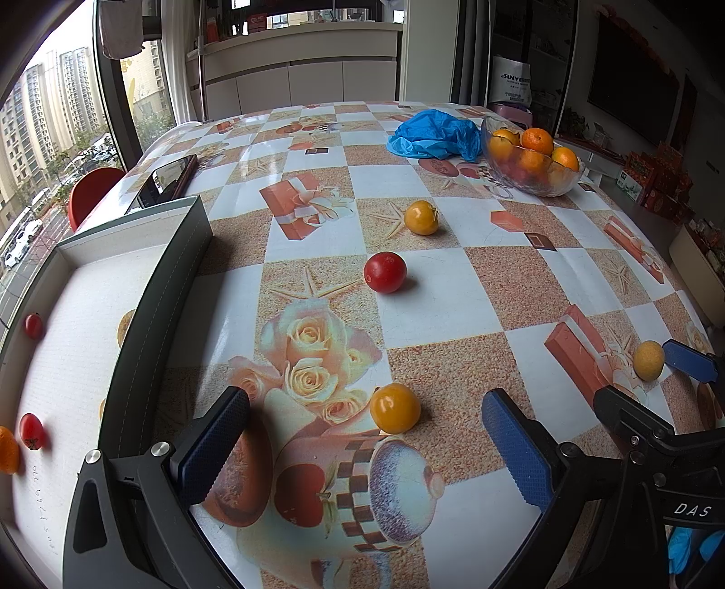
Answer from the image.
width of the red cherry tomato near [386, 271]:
2.2 cm
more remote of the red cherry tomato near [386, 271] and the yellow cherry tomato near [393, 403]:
the red cherry tomato
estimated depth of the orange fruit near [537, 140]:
22.4 cm
